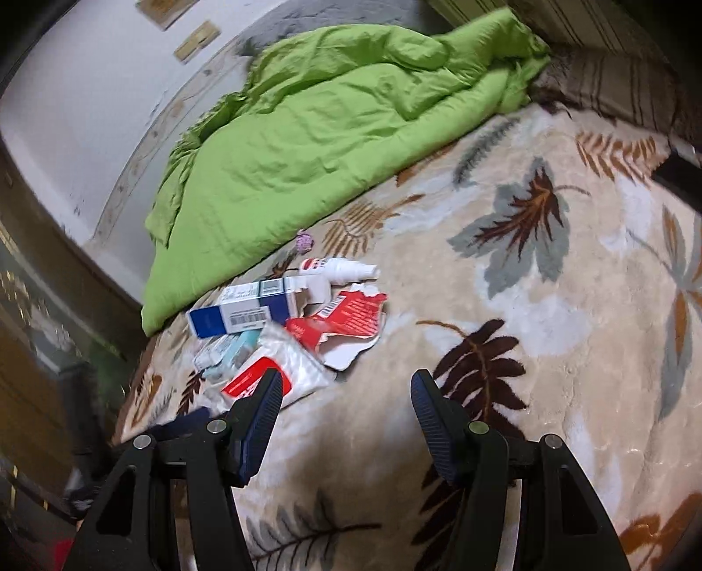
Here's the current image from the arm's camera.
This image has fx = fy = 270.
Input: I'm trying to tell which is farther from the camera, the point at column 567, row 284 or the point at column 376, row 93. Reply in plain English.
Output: Farther: the point at column 376, row 93
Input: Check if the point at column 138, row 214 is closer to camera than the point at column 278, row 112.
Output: no
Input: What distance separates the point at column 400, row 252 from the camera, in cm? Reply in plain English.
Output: Looks like 26.1cm.
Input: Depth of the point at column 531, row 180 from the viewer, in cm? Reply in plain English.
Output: Roughly 20.3cm from the viewpoint.
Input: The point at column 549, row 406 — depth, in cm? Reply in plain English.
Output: Estimated at 9.8cm.
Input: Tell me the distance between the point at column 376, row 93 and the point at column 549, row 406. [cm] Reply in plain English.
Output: Estimated: 58.0cm.
